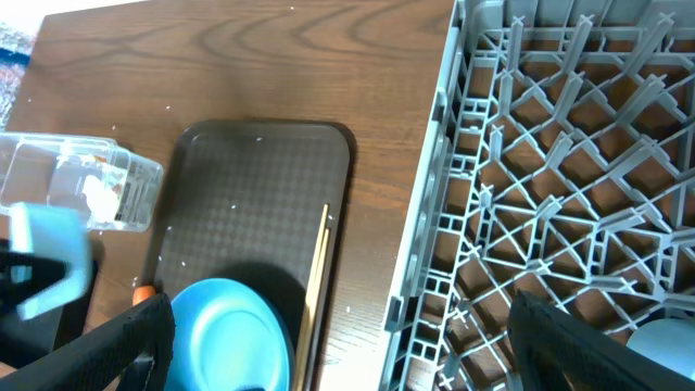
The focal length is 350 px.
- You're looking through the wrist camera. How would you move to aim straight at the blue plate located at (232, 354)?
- left: 14.4 cm / down: 30.2 cm
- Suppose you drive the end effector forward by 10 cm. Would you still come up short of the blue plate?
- yes
